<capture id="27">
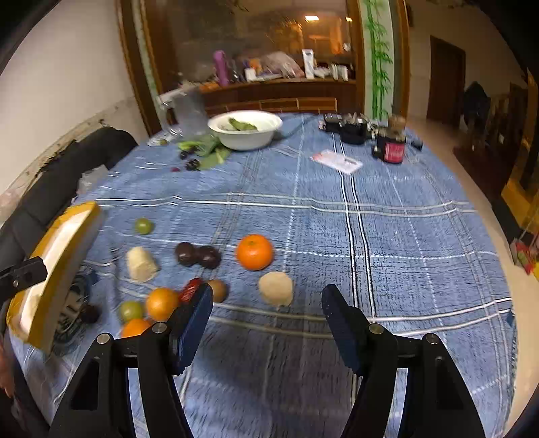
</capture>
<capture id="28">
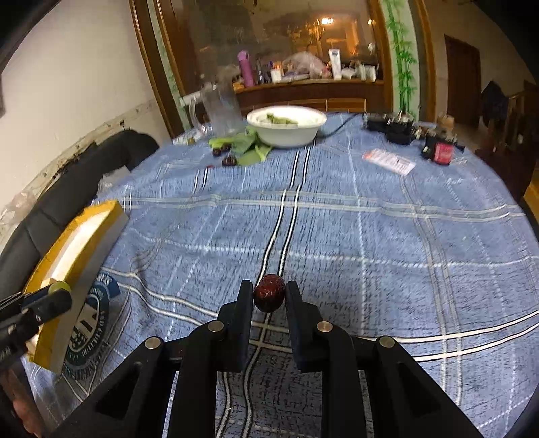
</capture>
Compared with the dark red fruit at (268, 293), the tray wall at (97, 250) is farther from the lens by 0.110 meters.
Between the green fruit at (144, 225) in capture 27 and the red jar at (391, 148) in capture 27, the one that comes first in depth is the green fruit.
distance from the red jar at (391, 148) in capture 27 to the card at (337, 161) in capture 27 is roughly 0.108 meters
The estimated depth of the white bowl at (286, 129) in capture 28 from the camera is 0.311 meters.
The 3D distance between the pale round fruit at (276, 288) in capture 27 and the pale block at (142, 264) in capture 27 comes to 0.141 meters.
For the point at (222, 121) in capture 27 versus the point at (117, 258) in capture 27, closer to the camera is the point at (117, 258) in capture 27.
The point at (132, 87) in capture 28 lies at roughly 1.071 meters from the camera.
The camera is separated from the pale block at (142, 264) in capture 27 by 0.188 meters.
